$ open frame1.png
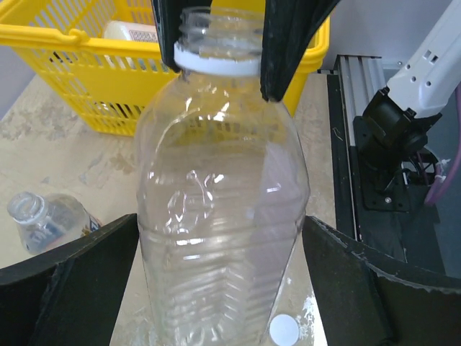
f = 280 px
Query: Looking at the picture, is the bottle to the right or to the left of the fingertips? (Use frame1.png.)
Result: left
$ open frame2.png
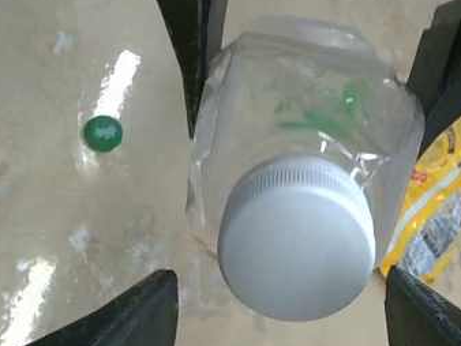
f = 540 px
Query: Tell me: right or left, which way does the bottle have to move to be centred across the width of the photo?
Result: left
